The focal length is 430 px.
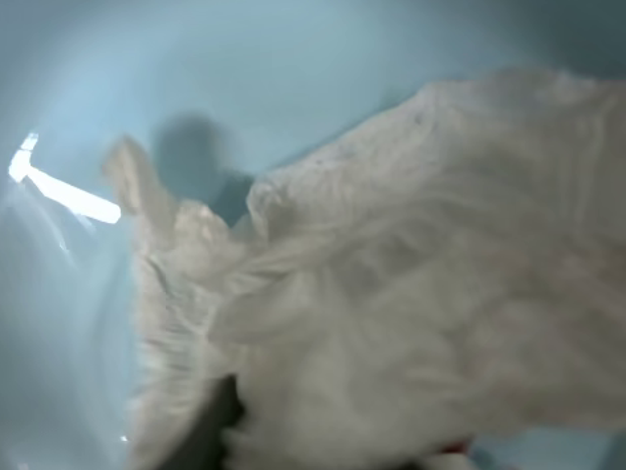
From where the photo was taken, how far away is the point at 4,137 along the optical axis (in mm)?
74

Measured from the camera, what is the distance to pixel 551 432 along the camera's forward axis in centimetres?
10.8

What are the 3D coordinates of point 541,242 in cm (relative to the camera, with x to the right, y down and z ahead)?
(5.4, 0.2, 10.3)

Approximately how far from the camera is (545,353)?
0.10m

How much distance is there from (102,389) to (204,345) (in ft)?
0.09

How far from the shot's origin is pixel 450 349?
0.10 m

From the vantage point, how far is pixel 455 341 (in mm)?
103

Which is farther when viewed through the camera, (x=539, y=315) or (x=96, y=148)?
(x=539, y=315)

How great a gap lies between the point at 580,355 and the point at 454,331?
0.03 meters

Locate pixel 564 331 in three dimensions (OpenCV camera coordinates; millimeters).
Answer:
(60, 23, 105)

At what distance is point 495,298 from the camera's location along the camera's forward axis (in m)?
0.10

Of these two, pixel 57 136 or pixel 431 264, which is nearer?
pixel 57 136

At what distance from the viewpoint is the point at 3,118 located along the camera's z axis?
72 millimetres

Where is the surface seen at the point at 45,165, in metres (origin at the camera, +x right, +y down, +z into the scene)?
(-0.050, -0.013, 0.078)

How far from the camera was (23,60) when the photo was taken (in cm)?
6.9

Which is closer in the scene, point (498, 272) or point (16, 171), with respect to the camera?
point (16, 171)

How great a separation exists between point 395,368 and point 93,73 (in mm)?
87

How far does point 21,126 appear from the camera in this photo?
2.91 inches

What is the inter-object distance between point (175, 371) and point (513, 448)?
8.5 centimetres

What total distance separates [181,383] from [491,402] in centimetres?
7.3

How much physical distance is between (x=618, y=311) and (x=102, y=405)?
123 mm
